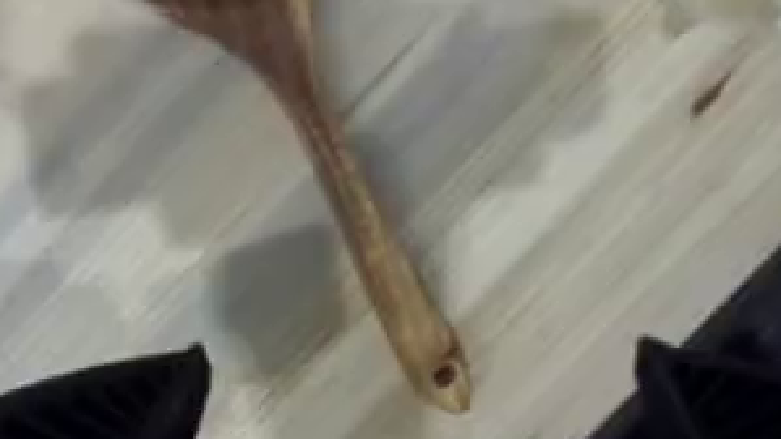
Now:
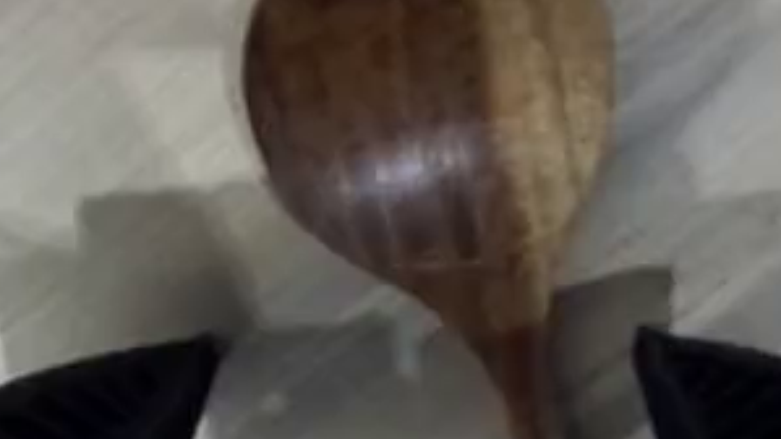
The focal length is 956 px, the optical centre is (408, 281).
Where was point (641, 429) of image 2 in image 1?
[402, 140]
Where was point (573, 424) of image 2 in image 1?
[353, 141]
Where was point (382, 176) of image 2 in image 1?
out of view
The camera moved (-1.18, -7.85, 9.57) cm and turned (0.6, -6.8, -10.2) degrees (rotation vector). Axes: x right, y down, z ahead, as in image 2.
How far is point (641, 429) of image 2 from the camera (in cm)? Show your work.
Match in image 1: (402, 140)
Lens distortion: small
Without the rotation = (402, 140) rotated by (-0.6, 6.8, 10.2) degrees = (540, 160)
Disparity in y = 160 - 429 = -269 px
Pixels from centre = 160 - 281 = -121 px
Depth = (focal length · move down - pixels from centre · move ahead) / disparity = (956 · (-7.85) - (-121) · 9.57) / (-269) = (-7504.6 - (-1157.97)) / (-269) = -6346.63 / (-269) = 23.6 cm
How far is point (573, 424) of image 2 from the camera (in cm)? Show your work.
Match in image 1: (353, 141)
Lens distortion: small
Without the rotation = (353, 141) rotated by (-0.6, 6.8, 10.2) degrees = (491, 153)
Disparity in y = 153 - 424 = -271 px
Pixels from centre = 153 - 281 = -128 px
Depth = (focal length · move down - pixels from centre · move ahead) / disparity = (956 · (-7.85) - (-128) · 9.57) / (-271) = (-7504.6 - (-1224.96)) / (-271) = -6279.64 / (-271) = 23.2 cm
